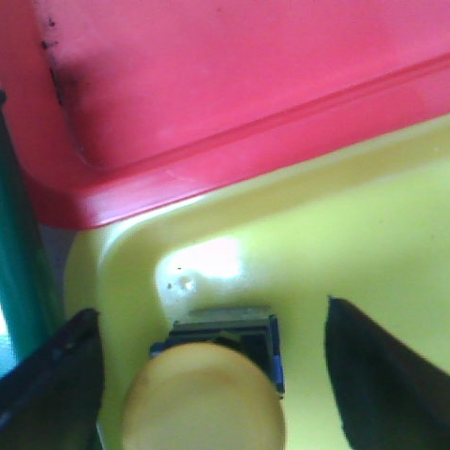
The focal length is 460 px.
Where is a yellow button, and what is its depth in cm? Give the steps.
Position in the image: (200, 397)
Opposite edges: (127, 396), (277, 396)
Apparent size = 277 - 127 = 150 px
True size ~ 3.5 cm
Depth = focal length * true size / apparent size = 460 * 3.5 / 150 = 10.7 cm
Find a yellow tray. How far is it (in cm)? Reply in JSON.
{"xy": [394, 224], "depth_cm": 17.5}
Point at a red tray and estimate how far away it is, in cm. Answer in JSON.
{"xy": [187, 97], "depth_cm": 18.5}
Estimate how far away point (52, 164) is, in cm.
16.7
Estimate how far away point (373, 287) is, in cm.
17.5
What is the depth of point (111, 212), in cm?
15.7
